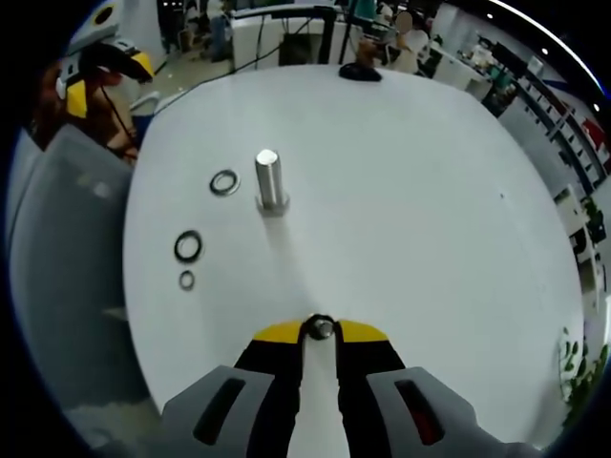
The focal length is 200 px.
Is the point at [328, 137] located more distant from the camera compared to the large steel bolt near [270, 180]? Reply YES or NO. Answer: YES
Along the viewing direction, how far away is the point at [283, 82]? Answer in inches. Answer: 12.7 inches
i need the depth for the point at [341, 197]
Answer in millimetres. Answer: 211 millimetres
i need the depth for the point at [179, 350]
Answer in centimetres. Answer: 13.0 centimetres
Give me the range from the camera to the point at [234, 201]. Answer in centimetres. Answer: 19.8 centimetres
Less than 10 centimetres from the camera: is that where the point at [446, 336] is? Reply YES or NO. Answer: NO
